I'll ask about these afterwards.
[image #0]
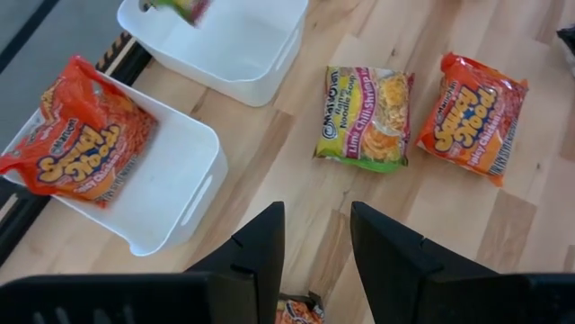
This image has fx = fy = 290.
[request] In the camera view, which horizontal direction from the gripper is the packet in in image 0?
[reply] Left
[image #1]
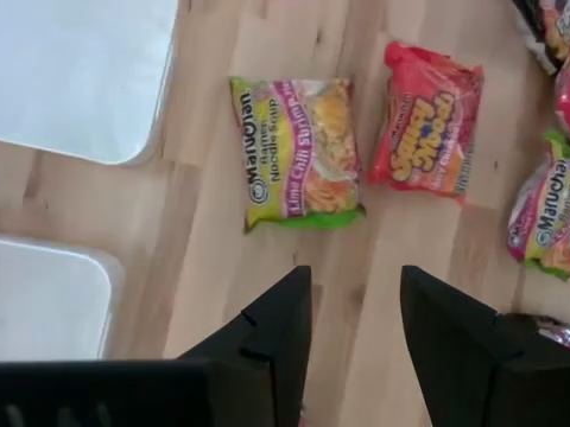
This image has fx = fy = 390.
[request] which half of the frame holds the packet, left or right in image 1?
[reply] Right
